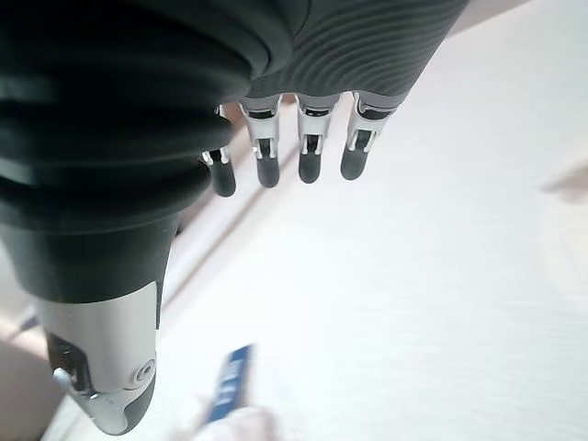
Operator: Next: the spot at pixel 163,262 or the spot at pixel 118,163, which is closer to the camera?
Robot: spot at pixel 118,163
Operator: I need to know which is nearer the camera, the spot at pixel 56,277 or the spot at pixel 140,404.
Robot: spot at pixel 56,277
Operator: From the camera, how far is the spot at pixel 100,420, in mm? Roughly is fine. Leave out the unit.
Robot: 78
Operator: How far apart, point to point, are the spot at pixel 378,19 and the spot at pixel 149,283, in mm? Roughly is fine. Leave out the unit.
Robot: 78
